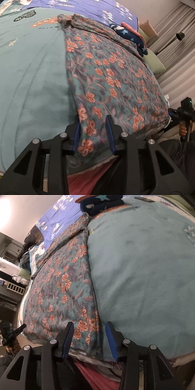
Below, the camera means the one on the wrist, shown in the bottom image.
Is the surface at (x=51, y=237) farther from the camera than the surface at (x=31, y=335), or is it the other way around? Answer: the surface at (x=51, y=237)
distance camera the surface at (x=26, y=327) Answer: about 0.273 m
If you stretched a string from the surface at (x=51, y=237) straight to the surface at (x=31, y=335), how long would it be? Answer: about 1.153 m
How far does the surface at (x=66, y=249) lie from the point of view of this shot? Answer: about 0.246 m
What's farther from the viewpoint: the surface at (x=31, y=275) or the surface at (x=59, y=337)? Answer: the surface at (x=31, y=275)
